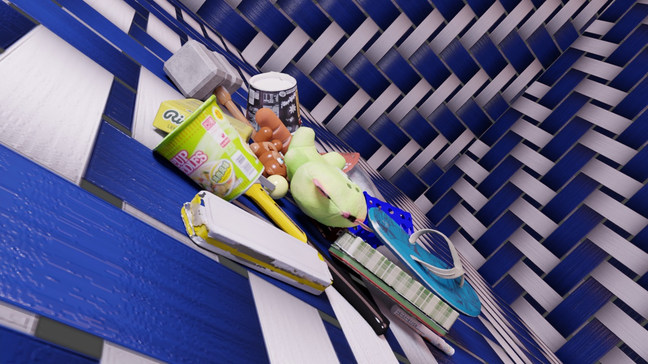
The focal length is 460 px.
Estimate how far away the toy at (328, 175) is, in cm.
77.5
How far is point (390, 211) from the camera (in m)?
0.871
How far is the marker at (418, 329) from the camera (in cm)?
77.5
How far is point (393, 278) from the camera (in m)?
0.704
